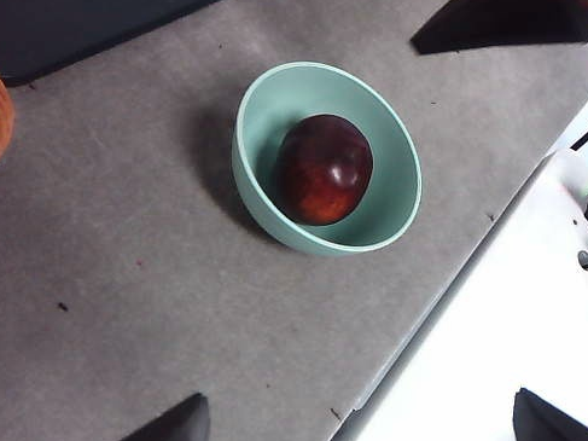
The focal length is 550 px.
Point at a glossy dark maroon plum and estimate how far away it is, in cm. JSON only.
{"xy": [325, 155], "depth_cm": 31.1}
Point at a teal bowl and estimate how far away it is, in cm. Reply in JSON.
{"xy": [298, 91], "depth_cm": 34.4}
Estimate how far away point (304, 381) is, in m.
0.33
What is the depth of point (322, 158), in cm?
31.1
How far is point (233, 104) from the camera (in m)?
0.36
